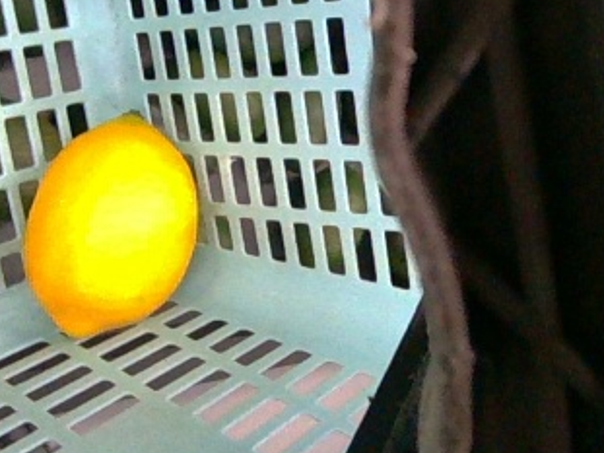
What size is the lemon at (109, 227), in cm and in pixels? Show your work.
True size: about 7.2 cm
Edge pixels: (34, 289), (187, 166)
Size in pixels = sqrt((187 - 34)^2 + (289 - 166)^2) = 196 px
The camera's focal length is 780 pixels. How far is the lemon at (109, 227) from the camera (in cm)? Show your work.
Distance = focal length * true size / size in pixels = 780 * 7.2 / 196 = 28.7 cm
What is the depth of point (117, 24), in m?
0.330
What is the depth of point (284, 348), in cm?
29.9
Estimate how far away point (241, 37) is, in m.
0.298
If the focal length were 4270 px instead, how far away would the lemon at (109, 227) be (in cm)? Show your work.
Distance = focal length * true size / size in pixels = 4270 * 7.2 / 196 = 156.9 cm
